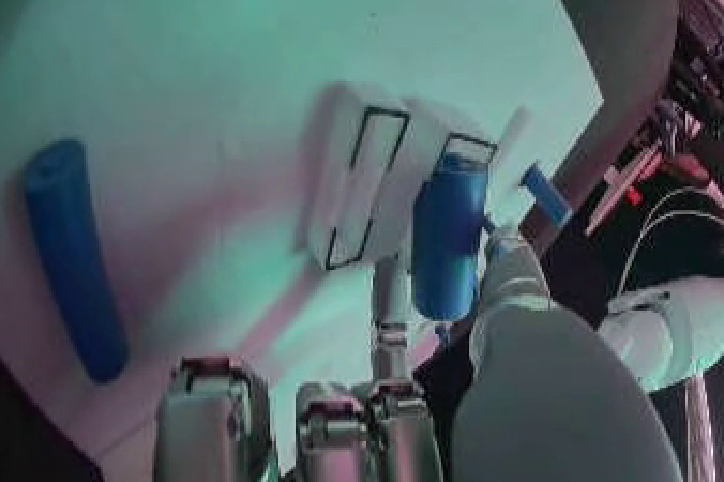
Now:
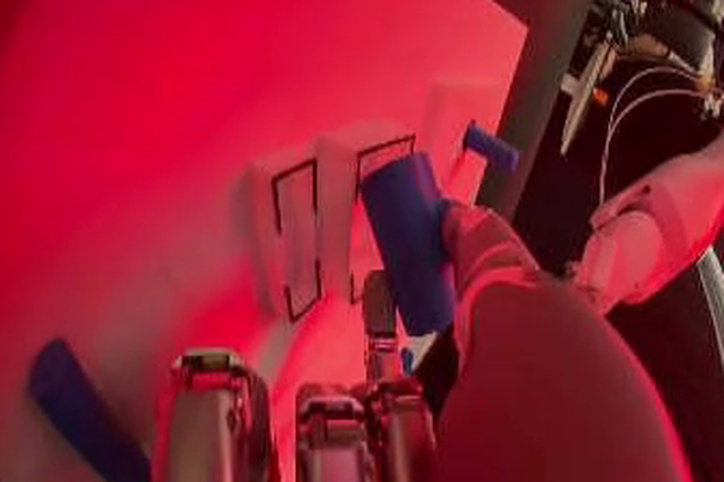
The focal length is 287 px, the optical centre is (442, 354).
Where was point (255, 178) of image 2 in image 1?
[344, 100]
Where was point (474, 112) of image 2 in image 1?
[541, 153]
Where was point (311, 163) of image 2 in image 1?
[403, 117]
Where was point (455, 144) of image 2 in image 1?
[517, 173]
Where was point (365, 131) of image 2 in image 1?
[455, 117]
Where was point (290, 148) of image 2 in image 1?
[382, 91]
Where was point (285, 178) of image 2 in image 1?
[377, 116]
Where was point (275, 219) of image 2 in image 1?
[351, 151]
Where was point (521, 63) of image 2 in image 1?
[588, 130]
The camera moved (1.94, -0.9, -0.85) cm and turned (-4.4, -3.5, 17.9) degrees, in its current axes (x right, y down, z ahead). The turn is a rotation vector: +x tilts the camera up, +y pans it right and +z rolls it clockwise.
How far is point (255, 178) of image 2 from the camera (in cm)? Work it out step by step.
In image 1: (344, 100)
Lens distortion: too large to triangulate
Depth ≈ 7.9 cm
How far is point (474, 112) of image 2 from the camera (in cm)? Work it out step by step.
In image 1: (541, 153)
Lens distortion: too large to triangulate
Depth ≈ 20.0 cm
